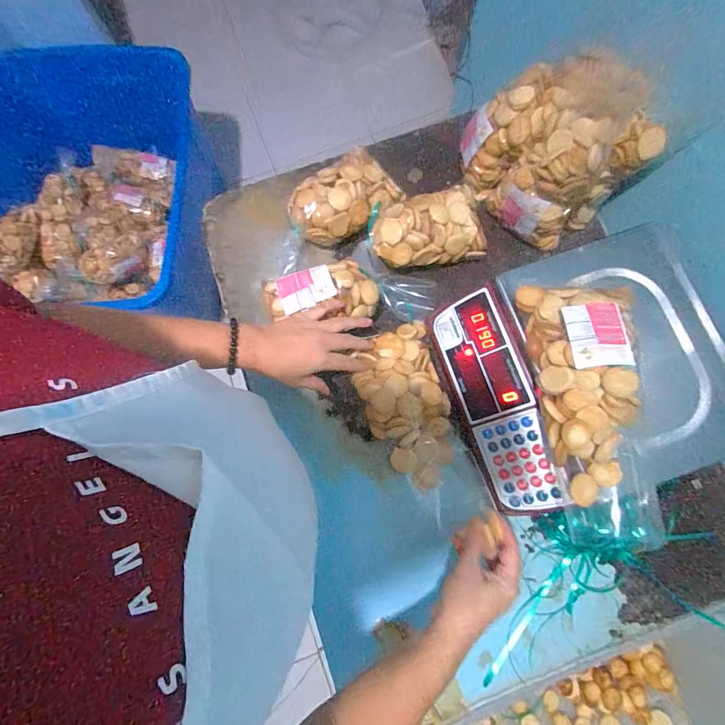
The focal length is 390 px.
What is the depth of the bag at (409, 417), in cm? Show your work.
Edges: (383, 332), (434, 489)
True size ≈ 22.5 cm
Size in pixels = sqrt((434 - 383)^2 + (489 - 332)^2) = 165 px
Distance from the camera = focal length * true size / size in pixels = 390 * 22.5 / 165 = 53.2 cm
